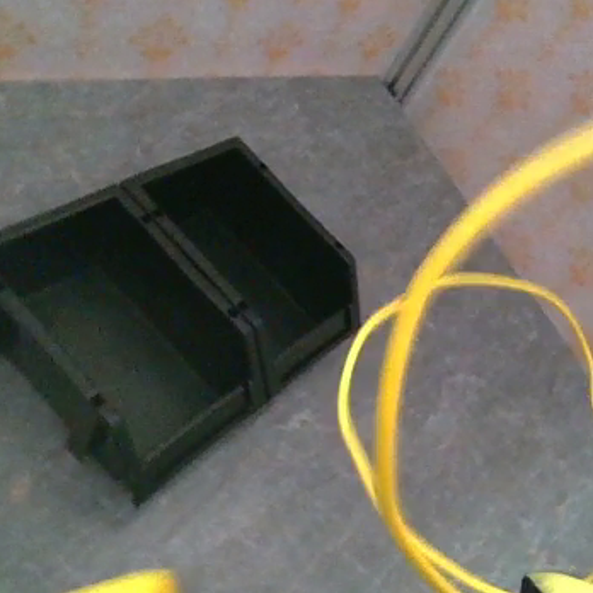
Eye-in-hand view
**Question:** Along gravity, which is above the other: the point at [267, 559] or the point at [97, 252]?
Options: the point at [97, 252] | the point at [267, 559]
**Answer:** the point at [97, 252]

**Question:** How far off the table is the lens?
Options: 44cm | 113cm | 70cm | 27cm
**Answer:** 44cm

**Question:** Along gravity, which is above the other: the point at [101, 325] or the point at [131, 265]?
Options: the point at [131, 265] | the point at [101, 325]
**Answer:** the point at [131, 265]

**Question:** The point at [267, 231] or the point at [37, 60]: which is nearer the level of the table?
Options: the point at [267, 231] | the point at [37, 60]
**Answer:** the point at [37, 60]

